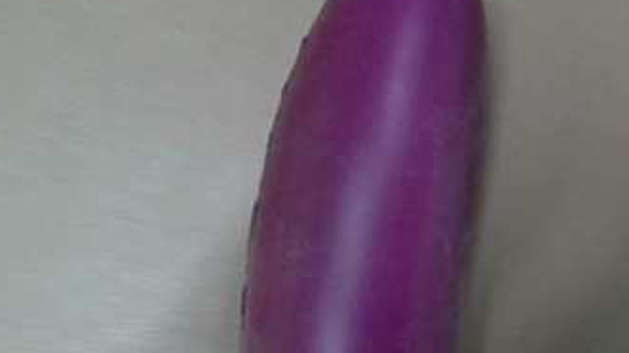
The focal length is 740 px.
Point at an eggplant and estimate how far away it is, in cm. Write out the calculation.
Location: (358, 249)
Endpoints: (241, 327), (456, 342)
Apparent span = √((456 − 241)² + (342 − 327)²) = 216 px
Real span ≈ 3.6 cm
Depth = focal length × real span ÷ apparent span = 740 × 3.6 ÷ 216 = 12.3 cm
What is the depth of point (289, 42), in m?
0.154
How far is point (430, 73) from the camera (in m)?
0.116
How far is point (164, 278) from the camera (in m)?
0.152
